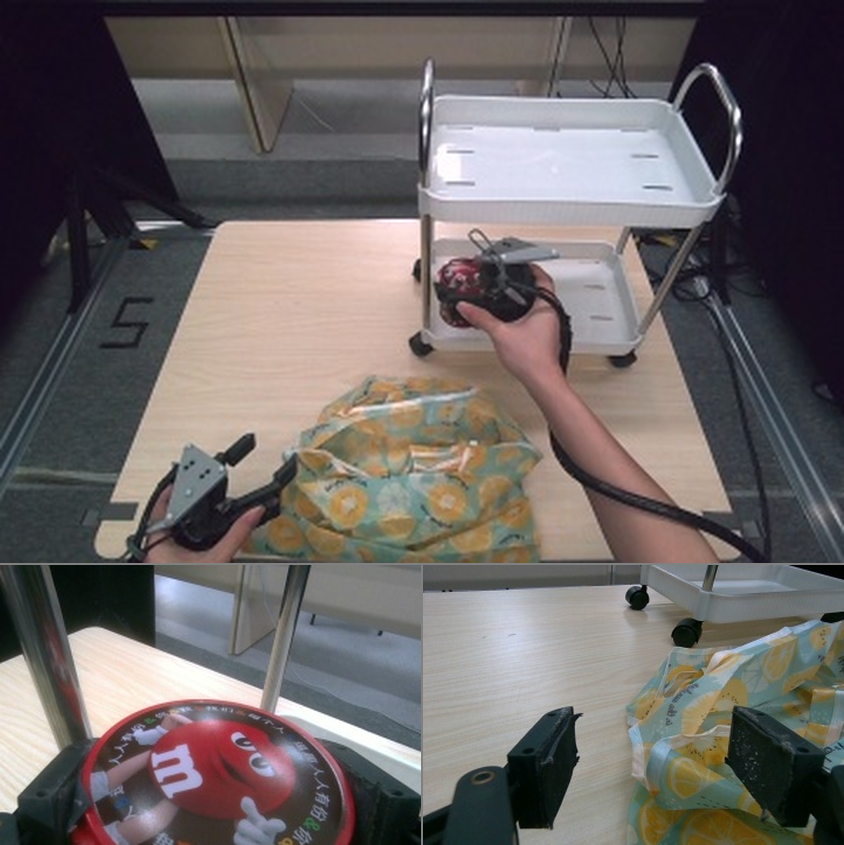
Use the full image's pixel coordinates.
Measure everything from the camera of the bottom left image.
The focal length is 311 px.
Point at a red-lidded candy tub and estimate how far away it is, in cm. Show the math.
Location: (214, 785)
Endpoints: (94, 804), (351, 804)
Size in the image = 351 - 94 = 257 px
Physical size: about 6.1 cm
Distance from the camera = focal length * physical size / size in the image = 311 * 6.1 / 257 = 7.4 cm
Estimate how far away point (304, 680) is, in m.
1.64
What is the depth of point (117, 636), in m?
0.54
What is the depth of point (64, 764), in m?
0.08
